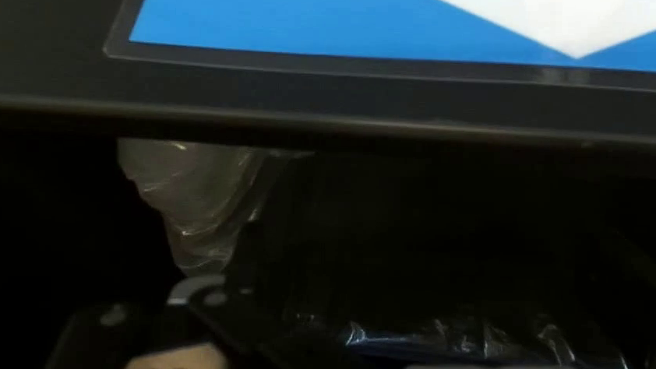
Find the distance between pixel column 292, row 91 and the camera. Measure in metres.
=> Approx. 0.173 metres
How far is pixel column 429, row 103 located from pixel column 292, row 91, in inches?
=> Approx. 1.6 inches
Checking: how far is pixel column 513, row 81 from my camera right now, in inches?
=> Approx. 6.7 inches
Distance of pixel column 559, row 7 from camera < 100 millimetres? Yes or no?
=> No
